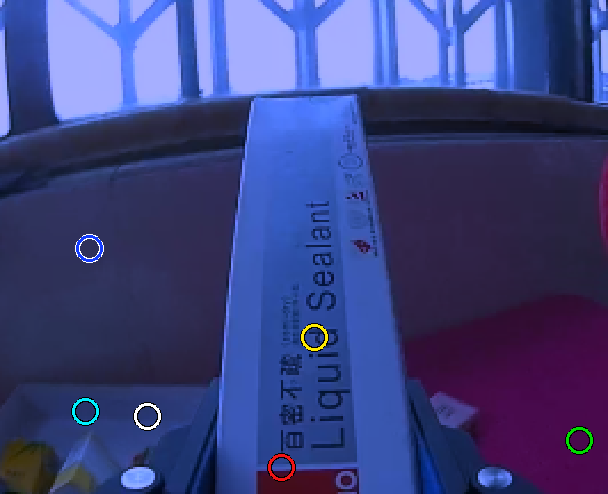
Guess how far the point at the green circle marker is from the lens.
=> 35.0 cm
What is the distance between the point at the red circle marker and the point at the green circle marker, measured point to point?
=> 40.3 cm
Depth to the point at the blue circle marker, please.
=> 41.7 cm
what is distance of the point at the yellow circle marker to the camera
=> 10.4 cm
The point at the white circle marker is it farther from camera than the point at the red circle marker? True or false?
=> True
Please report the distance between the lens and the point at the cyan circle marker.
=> 41.2 cm
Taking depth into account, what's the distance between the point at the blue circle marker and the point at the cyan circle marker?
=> 16.8 cm
